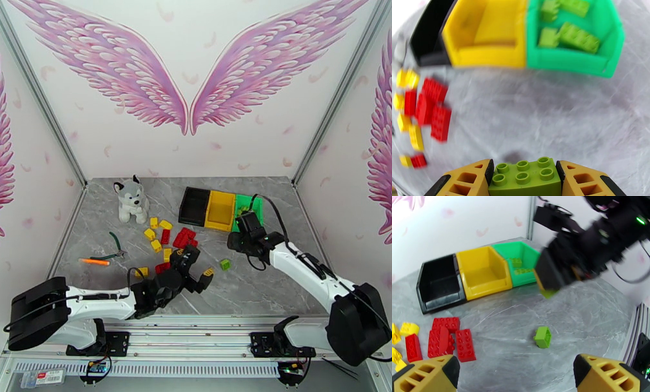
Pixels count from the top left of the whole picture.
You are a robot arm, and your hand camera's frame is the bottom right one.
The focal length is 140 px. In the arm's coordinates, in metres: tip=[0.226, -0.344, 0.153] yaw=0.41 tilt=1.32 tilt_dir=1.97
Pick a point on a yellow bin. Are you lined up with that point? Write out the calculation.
Yellow bin: pixel (484, 272)
Spot straight below the gripper: (512, 390)
Offset right in the image ≈ -0.102 m
Offset up in the image ≈ 0.350 m
Image right, in the arm's axes = (cos(yaw), sin(yaw)) = (cos(0.41), sin(0.41)) = (0.917, 0.399)
Image up, in the arm's axes = (-sin(yaw), cos(yaw)) = (-0.399, 0.917)
Move = offset right × image right + offset up × image up = -0.102 × (0.917, 0.399) + 0.350 × (-0.399, 0.917) = (-0.233, 0.280) m
Target = tip + move = (0.226, -0.344) + (-0.233, 0.280) = (-0.007, -0.064) m
Length of the move = √((-0.233)² + 0.280²) = 0.364 m
Lined up (within 0.02 m)? 0.364 ≥ 0.02, so no
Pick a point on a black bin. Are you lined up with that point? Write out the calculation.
Black bin: pixel (440, 281)
Spot straight below the gripper: (512, 390)
Offset right in the image ≈ -0.245 m
Offset up in the image ≈ 0.293 m
Image right, in the arm's axes = (cos(yaw), sin(yaw)) = (cos(0.41), sin(0.41)) = (0.917, 0.399)
Image up, in the arm's axes = (-sin(yaw), cos(yaw)) = (-0.399, 0.917)
Move = offset right × image right + offset up × image up = -0.245 × (0.917, 0.399) + 0.293 × (-0.399, 0.917) = (-0.342, 0.171) m
Target = tip + move = (0.226, -0.344) + (-0.342, 0.171) = (-0.116, -0.173) m
Length of the move = √((-0.342)² + 0.171²) = 0.382 m
Lined up (within 0.02 m)? 0.382 ≥ 0.02, so no
